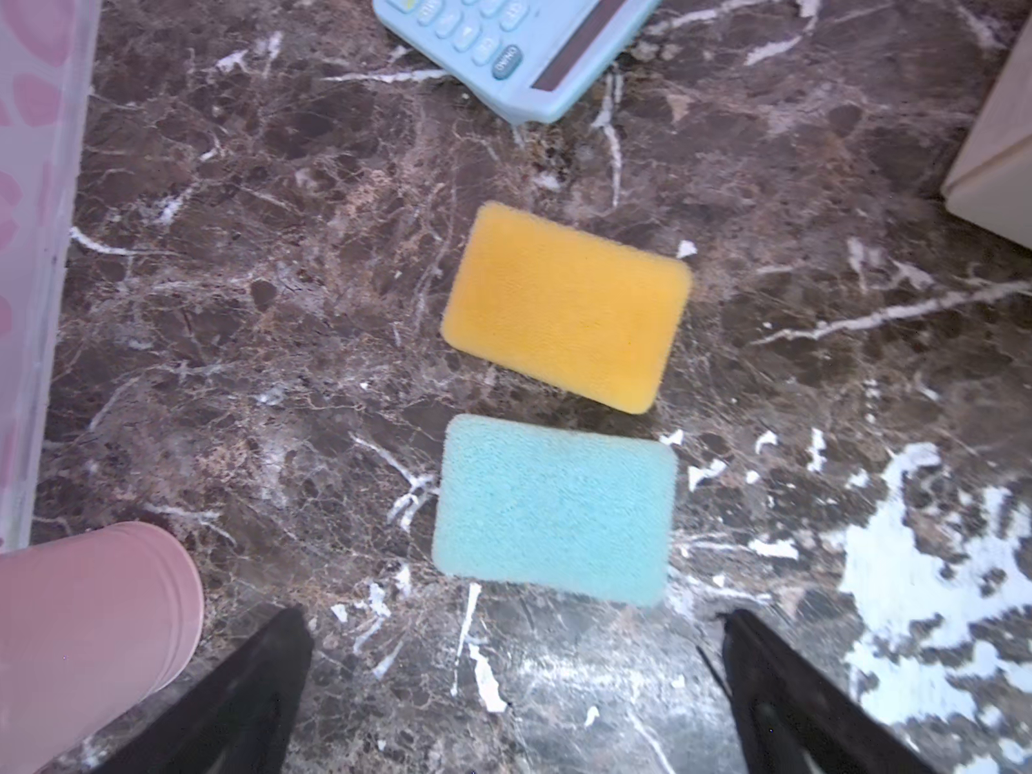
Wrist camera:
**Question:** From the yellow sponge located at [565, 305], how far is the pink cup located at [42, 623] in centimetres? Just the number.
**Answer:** 25.0

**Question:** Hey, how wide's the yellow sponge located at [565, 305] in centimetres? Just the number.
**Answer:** 7.0

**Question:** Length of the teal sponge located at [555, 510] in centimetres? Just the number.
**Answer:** 10.9

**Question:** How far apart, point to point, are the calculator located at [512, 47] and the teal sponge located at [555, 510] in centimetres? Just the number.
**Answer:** 21.5

